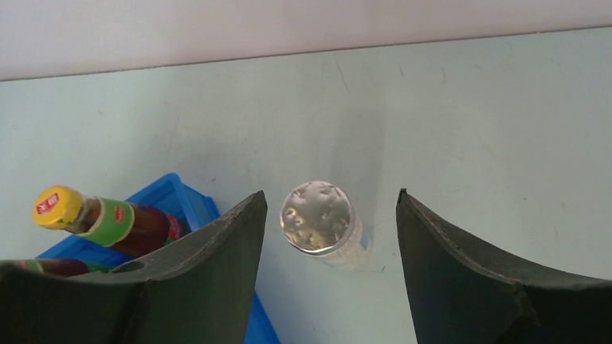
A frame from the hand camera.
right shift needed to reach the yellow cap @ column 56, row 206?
No

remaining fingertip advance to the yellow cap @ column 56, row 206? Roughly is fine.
0.05 metres

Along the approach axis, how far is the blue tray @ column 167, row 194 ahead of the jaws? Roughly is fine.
0.14 metres

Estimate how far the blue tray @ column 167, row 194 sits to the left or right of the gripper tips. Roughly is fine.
0.19 metres left

